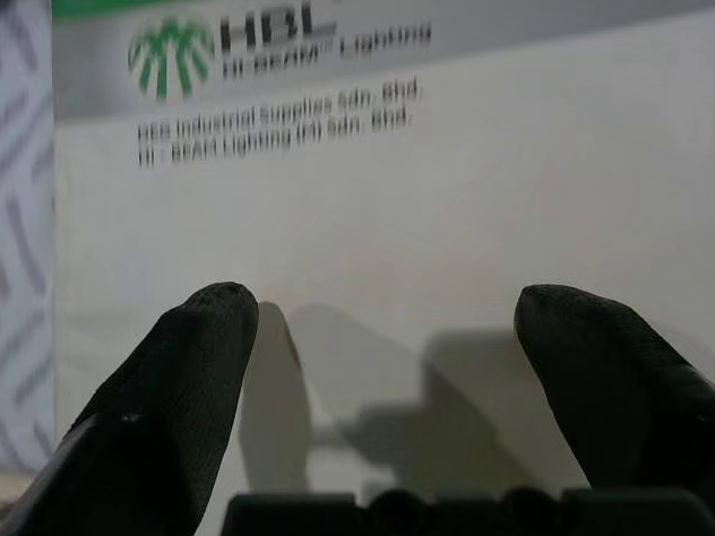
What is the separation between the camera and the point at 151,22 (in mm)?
125

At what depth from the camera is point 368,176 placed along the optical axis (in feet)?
0.39

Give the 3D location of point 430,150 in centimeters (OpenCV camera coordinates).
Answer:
(1.8, -3.0, 11.5)

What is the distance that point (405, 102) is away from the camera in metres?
0.12

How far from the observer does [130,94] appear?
0.412 feet

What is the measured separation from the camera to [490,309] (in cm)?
10.9

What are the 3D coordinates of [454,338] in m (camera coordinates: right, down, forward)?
(0.023, 0.017, 0.110)

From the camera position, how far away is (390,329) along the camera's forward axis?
113mm

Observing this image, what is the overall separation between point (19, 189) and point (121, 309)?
0.04 meters

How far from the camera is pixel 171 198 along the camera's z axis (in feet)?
0.41

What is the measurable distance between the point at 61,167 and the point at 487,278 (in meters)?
0.12

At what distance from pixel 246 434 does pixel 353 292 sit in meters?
0.04

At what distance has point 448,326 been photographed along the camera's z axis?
11.1 cm

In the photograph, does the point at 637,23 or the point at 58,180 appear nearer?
the point at 637,23

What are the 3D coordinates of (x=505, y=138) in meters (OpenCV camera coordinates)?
(0.036, -0.032, 0.112)

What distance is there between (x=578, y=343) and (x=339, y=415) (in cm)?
6.0

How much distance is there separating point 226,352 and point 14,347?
0.08 m

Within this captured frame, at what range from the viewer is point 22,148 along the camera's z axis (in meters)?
0.13

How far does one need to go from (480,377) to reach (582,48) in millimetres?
83
